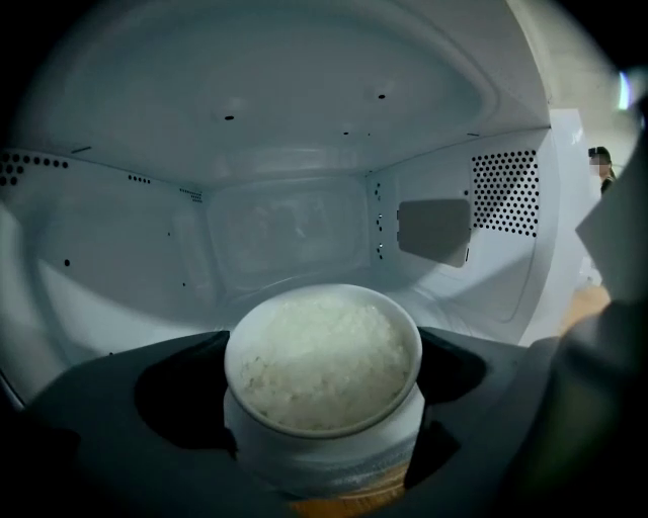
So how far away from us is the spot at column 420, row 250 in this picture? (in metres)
Looks like 0.182 metres.
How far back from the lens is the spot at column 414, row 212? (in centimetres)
It's about 18.1 centimetres away.
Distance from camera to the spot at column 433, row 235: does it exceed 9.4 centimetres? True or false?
True
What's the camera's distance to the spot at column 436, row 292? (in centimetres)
Approximately 16.1 centimetres.
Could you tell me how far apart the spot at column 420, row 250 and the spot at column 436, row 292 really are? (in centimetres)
Looks like 5.8 centimetres.
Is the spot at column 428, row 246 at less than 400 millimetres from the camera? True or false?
True
